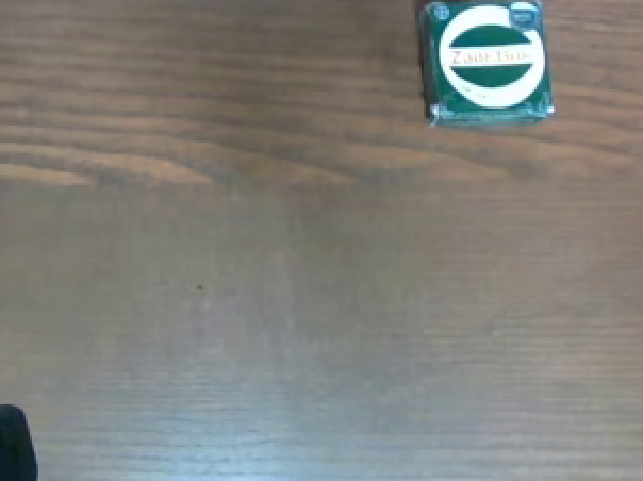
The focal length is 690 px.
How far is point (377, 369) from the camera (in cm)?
35.6
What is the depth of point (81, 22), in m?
0.370
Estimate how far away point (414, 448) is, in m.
0.352
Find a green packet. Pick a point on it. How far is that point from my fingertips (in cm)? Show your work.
Where the fingertips would meet: at (354, 448), depth ~ 9.5 cm
Green packet: at (486, 62), depth ~ 36.1 cm
Ahead = object depth - fingertip depth = 36.1 - 9.5 = 26.6 cm
Right of the fingertips ~ 6.6 cm
Down from the fingertips ~ -10.7 cm
Total distance = sqrt(ahead**2 + right**2 + down**2) = sqrt(26.6**2 + 6.6**2 + (-10.7)**2) = 29.4 cm
